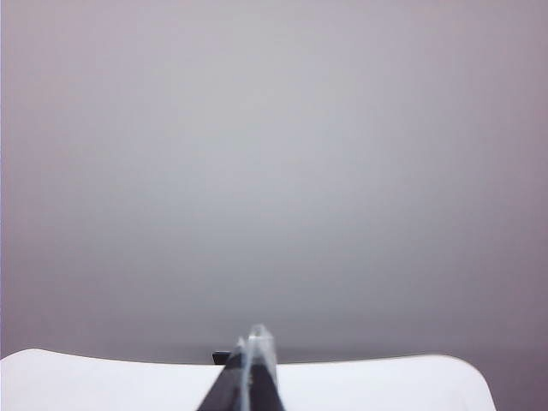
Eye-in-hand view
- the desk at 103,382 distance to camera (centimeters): 55
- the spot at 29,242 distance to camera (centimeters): 105
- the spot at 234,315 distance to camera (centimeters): 96
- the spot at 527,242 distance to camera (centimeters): 72
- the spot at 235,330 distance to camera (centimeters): 97
